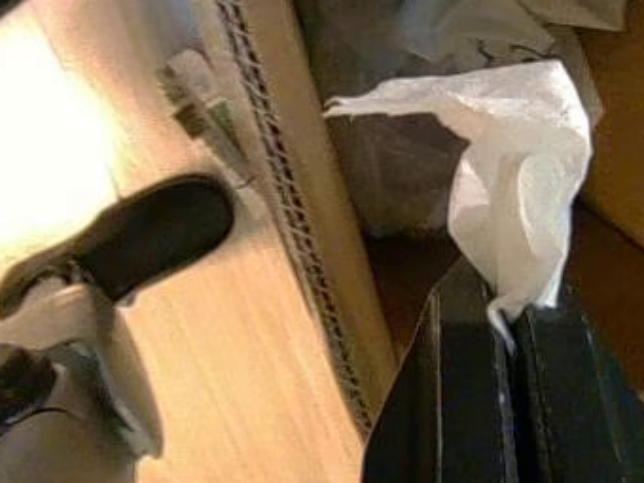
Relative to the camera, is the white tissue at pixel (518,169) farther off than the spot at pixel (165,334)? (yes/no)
No.
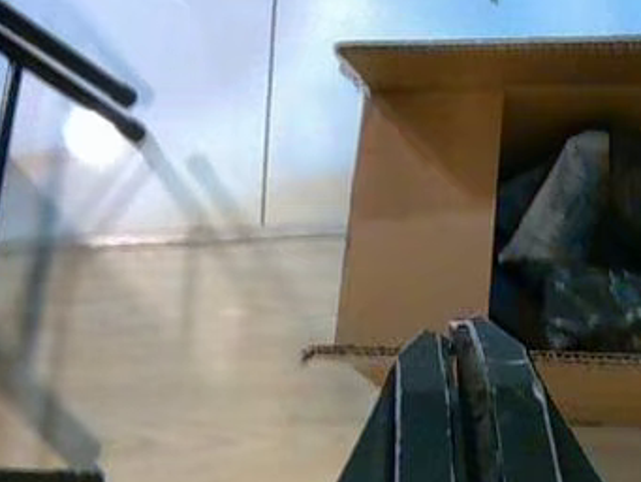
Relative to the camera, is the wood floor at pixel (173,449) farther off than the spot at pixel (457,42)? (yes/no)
Yes.
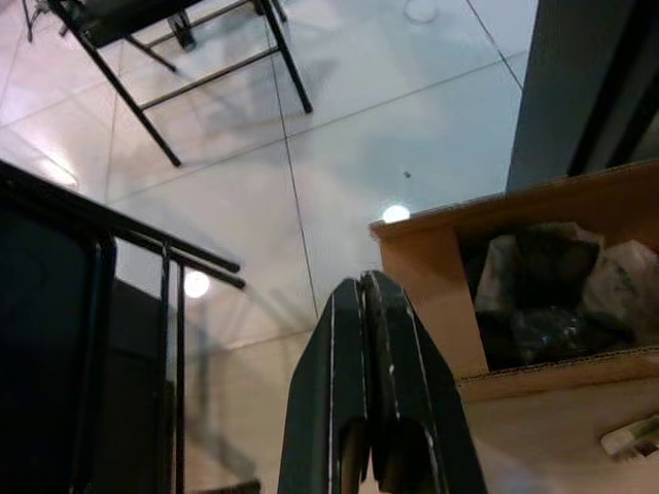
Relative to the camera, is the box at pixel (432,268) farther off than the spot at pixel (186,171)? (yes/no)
No.
